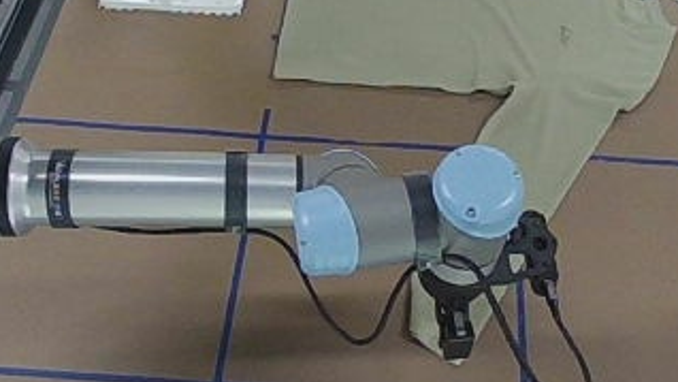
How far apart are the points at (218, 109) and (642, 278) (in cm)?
70.0
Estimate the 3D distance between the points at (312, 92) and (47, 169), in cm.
62.0
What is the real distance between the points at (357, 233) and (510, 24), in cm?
84.7
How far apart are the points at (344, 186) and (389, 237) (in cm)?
6.0
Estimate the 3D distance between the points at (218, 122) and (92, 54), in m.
0.276
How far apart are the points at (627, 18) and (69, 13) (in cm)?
99.3
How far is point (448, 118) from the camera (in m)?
1.271
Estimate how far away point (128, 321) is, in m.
1.070
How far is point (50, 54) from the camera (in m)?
1.345
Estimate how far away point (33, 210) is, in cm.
73.2
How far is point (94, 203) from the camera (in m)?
0.739
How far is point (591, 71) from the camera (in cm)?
132.6
